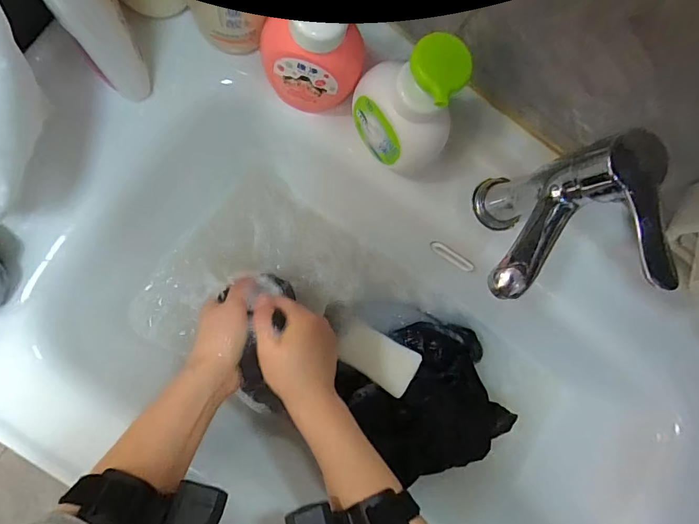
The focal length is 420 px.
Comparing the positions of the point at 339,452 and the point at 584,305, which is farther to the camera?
the point at 584,305

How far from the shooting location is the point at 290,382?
1.219 feet

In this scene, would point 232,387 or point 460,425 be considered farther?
point 460,425

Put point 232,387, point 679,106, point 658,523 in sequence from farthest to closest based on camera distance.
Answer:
point 658,523 → point 232,387 → point 679,106

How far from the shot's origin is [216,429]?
1.411 feet

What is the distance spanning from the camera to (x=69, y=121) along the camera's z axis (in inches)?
15.11

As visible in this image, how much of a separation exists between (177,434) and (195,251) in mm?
222

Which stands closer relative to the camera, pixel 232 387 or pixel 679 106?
pixel 679 106

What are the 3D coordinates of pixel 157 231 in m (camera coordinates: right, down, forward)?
(-0.209, -0.033, 0.439)

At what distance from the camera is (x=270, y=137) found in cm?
46.7

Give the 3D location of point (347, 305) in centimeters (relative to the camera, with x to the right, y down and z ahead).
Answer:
(-0.4, 5.4, 51.8)

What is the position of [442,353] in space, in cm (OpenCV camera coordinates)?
(11.4, 11.4, 52.8)

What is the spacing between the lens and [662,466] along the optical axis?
1.627ft

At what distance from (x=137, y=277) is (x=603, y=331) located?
0.53m

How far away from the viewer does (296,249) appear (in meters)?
0.51

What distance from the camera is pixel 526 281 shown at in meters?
0.33

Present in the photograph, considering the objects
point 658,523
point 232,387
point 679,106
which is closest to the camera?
point 679,106

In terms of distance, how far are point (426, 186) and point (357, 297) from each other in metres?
0.16

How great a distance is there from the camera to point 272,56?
1.172 feet

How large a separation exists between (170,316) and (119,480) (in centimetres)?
21.3

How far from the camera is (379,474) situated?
0.35m

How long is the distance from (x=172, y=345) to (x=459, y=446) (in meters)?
0.35
